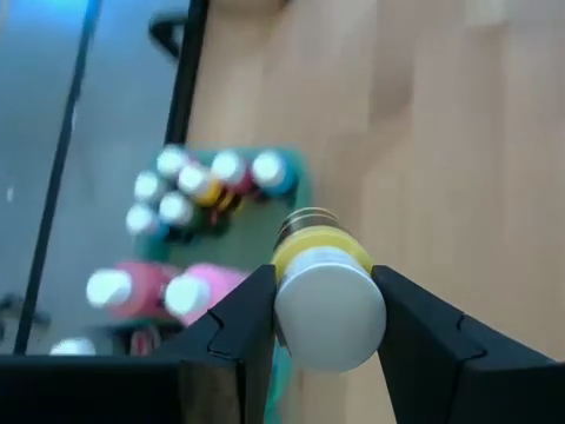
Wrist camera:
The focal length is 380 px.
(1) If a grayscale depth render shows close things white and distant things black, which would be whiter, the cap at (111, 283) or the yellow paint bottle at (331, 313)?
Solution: The yellow paint bottle
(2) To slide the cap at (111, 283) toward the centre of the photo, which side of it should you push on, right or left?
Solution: Left
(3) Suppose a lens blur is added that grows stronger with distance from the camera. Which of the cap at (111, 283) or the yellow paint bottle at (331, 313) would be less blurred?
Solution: The yellow paint bottle
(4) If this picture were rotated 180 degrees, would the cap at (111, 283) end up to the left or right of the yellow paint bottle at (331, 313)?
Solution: Right
